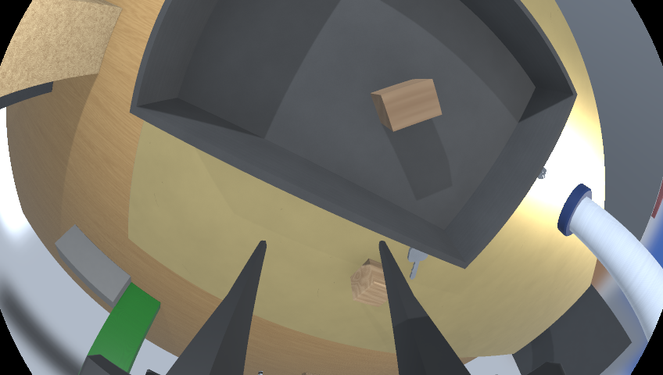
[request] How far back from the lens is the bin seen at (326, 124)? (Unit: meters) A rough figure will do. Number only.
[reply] 0.15
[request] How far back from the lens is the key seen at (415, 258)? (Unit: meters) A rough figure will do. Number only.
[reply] 0.21
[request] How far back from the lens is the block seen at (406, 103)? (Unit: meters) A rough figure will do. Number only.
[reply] 0.12
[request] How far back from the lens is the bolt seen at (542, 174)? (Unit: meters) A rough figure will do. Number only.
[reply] 0.16
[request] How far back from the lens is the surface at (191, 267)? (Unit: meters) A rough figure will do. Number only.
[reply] 0.22
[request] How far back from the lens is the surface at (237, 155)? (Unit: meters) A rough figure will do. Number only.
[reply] 0.11
